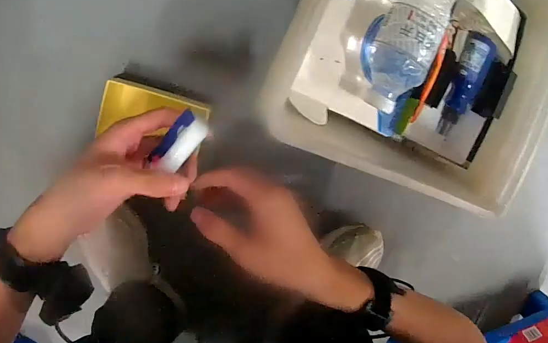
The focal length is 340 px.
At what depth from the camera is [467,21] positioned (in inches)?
13.62

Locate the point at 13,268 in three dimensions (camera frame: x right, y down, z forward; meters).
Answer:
(-0.219, 0.085, 0.215)

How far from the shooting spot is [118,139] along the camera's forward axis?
0.252 meters

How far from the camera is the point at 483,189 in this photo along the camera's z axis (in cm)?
34.7

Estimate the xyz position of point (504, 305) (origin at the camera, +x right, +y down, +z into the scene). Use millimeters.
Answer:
(618, 368, 704)

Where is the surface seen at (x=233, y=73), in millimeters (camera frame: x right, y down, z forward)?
(-53, -127, 426)

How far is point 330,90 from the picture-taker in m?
0.338

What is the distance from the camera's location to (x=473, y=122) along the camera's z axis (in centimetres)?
42.5

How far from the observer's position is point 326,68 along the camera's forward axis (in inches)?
12.99

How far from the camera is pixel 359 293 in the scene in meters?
0.272

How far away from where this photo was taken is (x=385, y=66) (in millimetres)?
300

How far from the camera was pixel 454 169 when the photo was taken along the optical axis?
364mm
